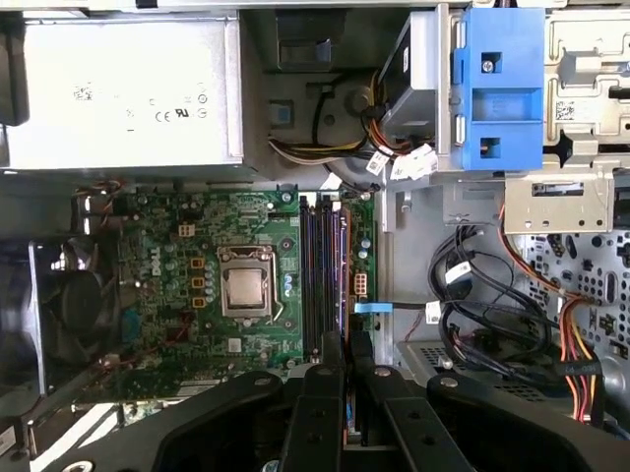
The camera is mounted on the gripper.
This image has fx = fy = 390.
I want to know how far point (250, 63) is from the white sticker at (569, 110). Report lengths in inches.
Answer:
approx 7.4 inches
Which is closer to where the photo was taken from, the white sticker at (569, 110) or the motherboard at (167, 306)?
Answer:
the white sticker
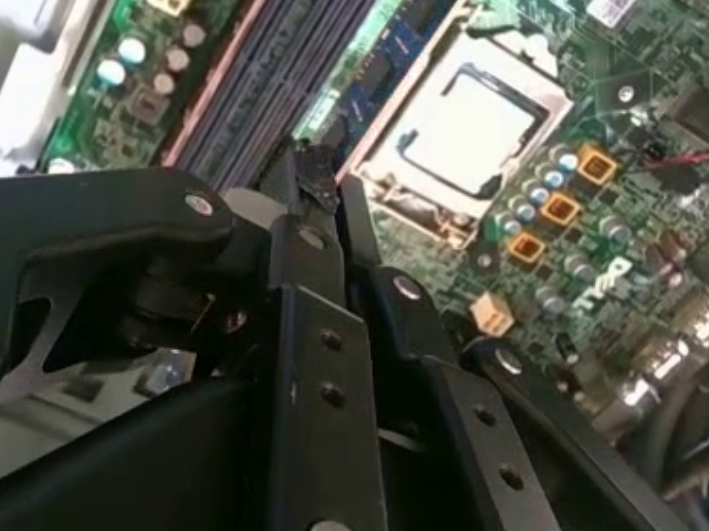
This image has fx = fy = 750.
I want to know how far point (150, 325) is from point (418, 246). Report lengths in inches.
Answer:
approx 7.0 inches
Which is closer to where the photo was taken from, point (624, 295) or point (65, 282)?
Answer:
point (65, 282)
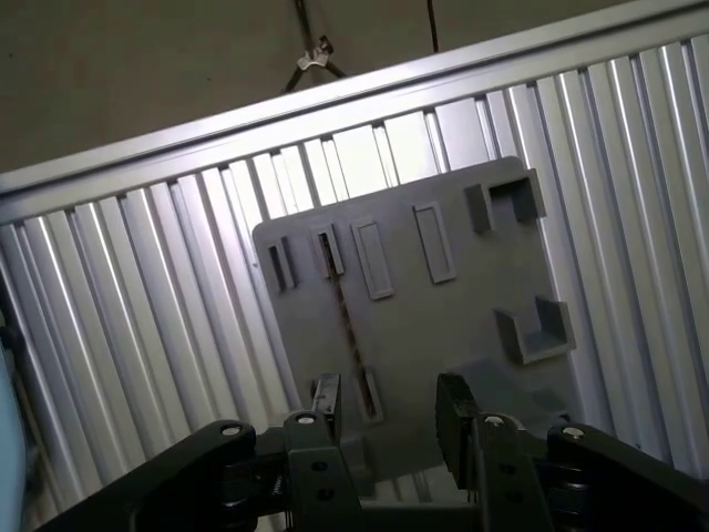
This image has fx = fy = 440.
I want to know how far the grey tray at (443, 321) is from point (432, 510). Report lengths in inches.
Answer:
approx 9.9 inches
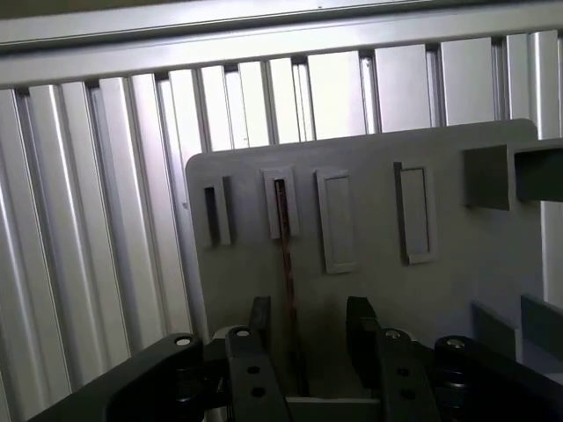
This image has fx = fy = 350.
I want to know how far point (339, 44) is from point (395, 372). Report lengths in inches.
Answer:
approx 7.0 inches
